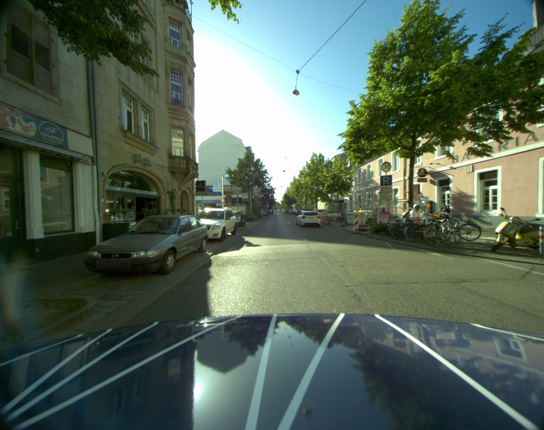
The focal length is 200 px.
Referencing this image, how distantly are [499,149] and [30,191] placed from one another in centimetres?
2037

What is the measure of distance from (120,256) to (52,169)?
5.70 metres

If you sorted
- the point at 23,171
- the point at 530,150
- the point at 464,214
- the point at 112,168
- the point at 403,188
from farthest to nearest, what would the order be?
the point at 403,188, the point at 464,214, the point at 530,150, the point at 112,168, the point at 23,171

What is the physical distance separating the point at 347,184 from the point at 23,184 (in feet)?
73.8

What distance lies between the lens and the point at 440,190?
588 inches

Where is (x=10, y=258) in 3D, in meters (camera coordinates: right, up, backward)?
(-7.08, -1.18, -5.51)

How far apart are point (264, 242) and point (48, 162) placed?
27.5 feet

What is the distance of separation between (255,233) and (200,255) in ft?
24.4

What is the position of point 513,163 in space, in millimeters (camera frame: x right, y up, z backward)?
(12663, 2673, -10094)

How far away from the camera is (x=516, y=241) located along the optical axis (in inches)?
243

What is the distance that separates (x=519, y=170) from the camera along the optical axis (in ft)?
32.2

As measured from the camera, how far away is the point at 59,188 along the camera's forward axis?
707 centimetres

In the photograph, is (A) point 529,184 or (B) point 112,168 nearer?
(B) point 112,168

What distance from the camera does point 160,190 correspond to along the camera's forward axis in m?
12.5

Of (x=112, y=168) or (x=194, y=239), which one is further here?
(x=112, y=168)

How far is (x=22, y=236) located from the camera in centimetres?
569

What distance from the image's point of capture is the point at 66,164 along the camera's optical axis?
6867mm

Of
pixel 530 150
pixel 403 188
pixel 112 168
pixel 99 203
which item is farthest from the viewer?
pixel 403 188

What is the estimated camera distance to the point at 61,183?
7.07 m

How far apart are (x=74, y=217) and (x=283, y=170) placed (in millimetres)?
24574

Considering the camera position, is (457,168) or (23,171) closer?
(23,171)

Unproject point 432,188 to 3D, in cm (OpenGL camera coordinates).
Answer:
(1284, 207, -1557)

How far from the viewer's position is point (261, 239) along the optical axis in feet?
38.1
